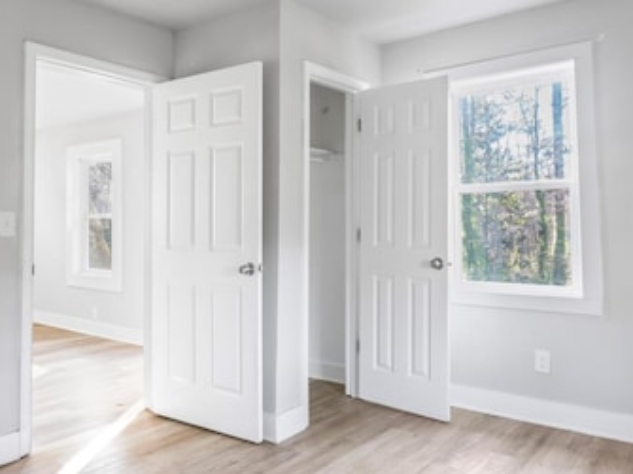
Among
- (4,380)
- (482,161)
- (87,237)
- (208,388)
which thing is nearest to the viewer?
(4,380)

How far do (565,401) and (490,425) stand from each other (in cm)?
46

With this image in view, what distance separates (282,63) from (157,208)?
3.85ft

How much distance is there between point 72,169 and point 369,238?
166 inches

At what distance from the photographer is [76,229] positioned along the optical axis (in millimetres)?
6365

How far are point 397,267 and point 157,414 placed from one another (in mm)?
1819

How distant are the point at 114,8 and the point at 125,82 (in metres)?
0.42

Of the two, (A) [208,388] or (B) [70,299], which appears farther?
(B) [70,299]

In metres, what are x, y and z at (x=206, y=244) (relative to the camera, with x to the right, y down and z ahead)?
(-0.65, 0.05, 3.20)

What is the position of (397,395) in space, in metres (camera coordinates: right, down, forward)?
(0.52, 1.04, 3.67)

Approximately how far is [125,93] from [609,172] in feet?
12.9

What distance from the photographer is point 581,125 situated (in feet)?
11.2

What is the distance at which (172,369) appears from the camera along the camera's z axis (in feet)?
11.1

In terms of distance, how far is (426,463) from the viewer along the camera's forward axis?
9.35 ft

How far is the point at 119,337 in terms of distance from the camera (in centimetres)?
583

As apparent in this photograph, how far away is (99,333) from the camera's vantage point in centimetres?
604

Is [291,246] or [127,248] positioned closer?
[291,246]

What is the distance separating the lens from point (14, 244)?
107 inches

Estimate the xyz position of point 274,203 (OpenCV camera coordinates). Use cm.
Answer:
(-25, -19, 317)

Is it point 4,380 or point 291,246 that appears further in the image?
point 291,246

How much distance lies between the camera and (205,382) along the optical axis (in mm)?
3220

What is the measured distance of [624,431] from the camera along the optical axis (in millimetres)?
3234

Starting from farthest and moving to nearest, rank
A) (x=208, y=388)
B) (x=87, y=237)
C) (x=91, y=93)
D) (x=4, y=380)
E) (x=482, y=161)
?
(x=87, y=237) → (x=91, y=93) → (x=482, y=161) → (x=208, y=388) → (x=4, y=380)
